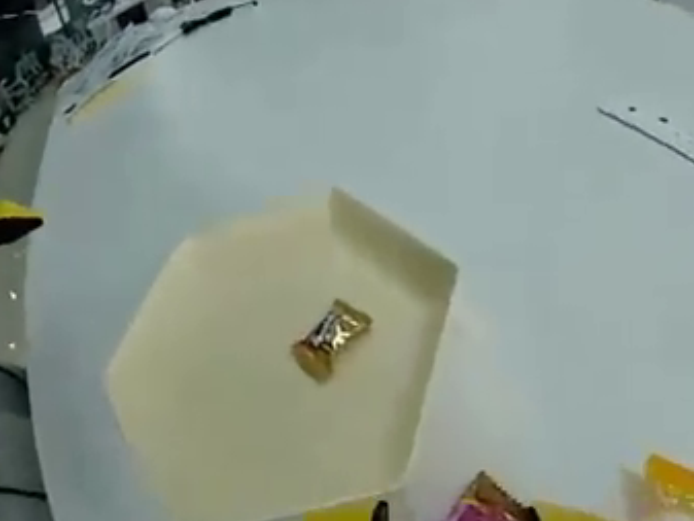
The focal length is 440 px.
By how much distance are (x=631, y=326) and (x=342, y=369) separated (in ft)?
0.54

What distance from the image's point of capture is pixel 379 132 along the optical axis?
1.275 ft

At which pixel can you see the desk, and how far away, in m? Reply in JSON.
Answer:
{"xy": [633, 229], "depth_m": 0.249}

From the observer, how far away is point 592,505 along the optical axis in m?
0.15

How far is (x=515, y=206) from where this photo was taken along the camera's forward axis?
287 mm

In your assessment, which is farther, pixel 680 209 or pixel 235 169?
pixel 235 169

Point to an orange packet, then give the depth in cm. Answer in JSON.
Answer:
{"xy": [684, 507], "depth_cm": 11.9}

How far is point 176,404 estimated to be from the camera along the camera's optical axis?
0.24 m

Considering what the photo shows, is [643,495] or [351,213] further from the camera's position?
[351,213]

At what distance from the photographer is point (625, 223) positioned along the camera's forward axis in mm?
255

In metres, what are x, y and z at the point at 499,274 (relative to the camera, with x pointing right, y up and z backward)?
(0.091, -0.008, -0.251)

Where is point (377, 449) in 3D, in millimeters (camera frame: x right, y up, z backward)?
(12, -90, -195)

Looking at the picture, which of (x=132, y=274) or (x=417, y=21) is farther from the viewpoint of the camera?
(x=417, y=21)

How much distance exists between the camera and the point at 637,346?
0.20 meters

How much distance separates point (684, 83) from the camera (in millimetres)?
376

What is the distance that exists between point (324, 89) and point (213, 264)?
0.909 feet

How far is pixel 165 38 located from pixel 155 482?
112.4 centimetres

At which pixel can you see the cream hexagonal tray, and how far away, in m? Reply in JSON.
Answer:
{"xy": [221, 414], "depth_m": 0.232}

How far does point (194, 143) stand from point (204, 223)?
0.548 feet

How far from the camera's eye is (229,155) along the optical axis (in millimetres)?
430
